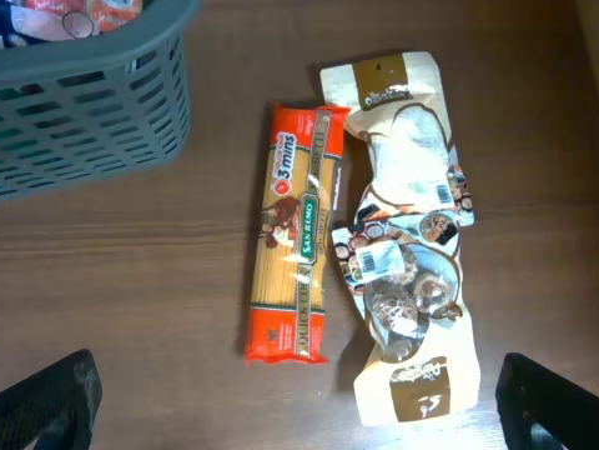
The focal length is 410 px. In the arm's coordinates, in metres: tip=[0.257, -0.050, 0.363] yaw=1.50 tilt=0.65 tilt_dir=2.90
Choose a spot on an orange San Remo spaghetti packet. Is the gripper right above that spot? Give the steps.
Orange San Remo spaghetti packet: pixel (301, 185)
Going straight down, the gripper lands at: (259, 325)
Error right in the image ≈ 0.042 m
Error up in the image ≈ 0.154 m
Image right, in the arm's axes = (cos(yaw), sin(yaw)) = (cos(1.50), sin(1.50)) = (0.071, 0.997)
Image up, in the arm's axes = (-sin(yaw), cos(yaw)) = (-0.997, 0.071)
Move = error right * image right + error up * image up = 0.042 * (0.071, 0.997) + 0.154 * (-0.997, 0.071) = (-0.151, 0.053) m
Goal = tip + move = (0.257, -0.050) + (-0.151, 0.053) = (0.106, 0.003) m
Length of the move = sqrt((-0.151)^2 + 0.053^2) = 0.160 m
Lined up (within 0.02 m)? 0.160 >= 0.02, so no
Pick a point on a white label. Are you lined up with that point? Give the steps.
White label: pixel (379, 256)
Going straight down, the gripper lands at: (259, 325)
Error right in the image ≈ 0.136 m
Error up in the image ≈ 0.078 m
Image right, in the arm's axes = (cos(yaw), sin(yaw)) = (cos(1.50), sin(1.50)) = (0.071, 0.997)
Image up, in the arm's axes = (-sin(yaw), cos(yaw)) = (-0.997, 0.071)
Move = error right * image right + error up * image up = 0.136 * (0.071, 0.997) + 0.078 * (-0.997, 0.071) = (-0.068, 0.141) m
Goal = tip + move = (0.257, -0.050) + (-0.068, 0.141) = (0.189, 0.091) m
Length of the move = sqrt((-0.068)^2 + 0.141^2) = 0.157 m
Lined up (within 0.02 m)? 0.157 >= 0.02, so no
